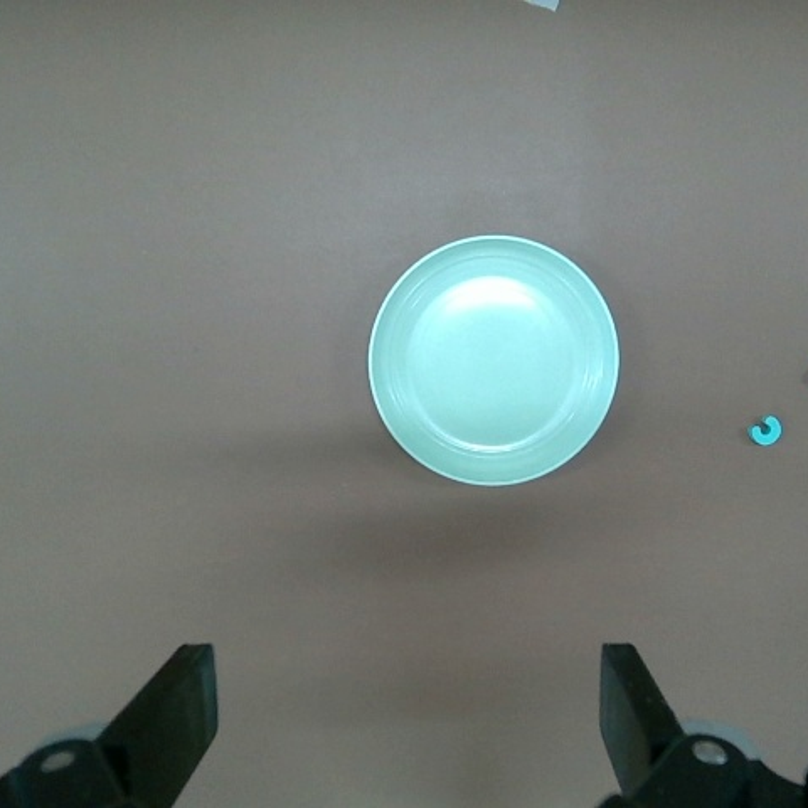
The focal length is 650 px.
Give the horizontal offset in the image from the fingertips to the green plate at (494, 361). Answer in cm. 4.4cm to the right
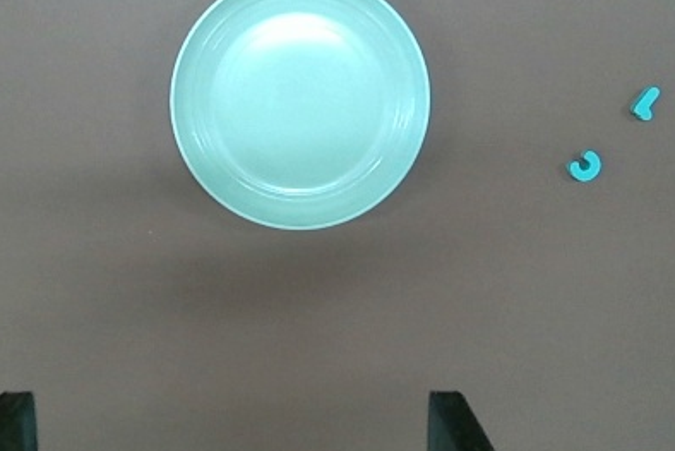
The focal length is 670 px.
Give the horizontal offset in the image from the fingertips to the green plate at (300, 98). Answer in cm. 2.9cm to the right
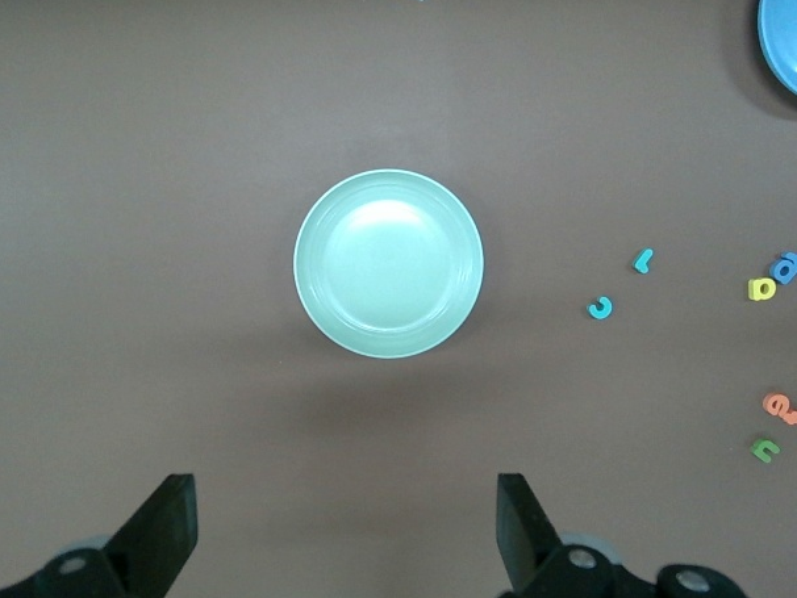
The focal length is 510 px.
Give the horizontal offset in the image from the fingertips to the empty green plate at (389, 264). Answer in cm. 2.0cm to the right
